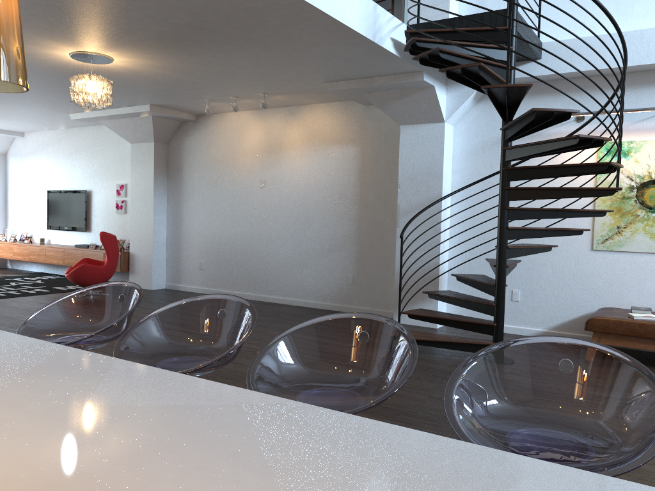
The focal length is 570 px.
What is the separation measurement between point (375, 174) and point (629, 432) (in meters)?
6.55

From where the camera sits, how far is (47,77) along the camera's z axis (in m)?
7.11

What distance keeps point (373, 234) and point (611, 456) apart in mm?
6523

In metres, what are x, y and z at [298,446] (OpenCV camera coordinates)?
(-0.06, 0.42, 1.18)

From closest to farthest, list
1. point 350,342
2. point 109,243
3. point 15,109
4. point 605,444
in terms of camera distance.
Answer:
point 605,444 < point 350,342 < point 109,243 < point 15,109

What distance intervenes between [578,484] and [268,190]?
7.96 meters

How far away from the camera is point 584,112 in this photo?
6124 mm

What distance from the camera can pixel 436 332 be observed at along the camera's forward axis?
6820 mm

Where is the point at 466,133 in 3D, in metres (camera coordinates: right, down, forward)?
(1.74, -1.40, 7.10)

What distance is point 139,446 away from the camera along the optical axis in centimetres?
116

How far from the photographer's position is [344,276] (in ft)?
26.6

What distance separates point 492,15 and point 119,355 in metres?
4.85

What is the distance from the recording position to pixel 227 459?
1.10m

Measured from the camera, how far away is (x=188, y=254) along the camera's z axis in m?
9.75

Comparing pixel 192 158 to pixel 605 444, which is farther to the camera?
pixel 192 158

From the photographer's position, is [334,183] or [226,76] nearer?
[226,76]

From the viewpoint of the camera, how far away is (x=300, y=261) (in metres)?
8.50

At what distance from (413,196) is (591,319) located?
8.46 feet

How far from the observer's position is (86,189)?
11194 millimetres

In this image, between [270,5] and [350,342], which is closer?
[350,342]

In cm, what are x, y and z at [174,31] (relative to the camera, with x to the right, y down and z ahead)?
(-138, -195, 515)

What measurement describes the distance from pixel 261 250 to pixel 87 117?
3.81 m

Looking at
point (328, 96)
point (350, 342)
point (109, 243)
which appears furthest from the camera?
point (109, 243)
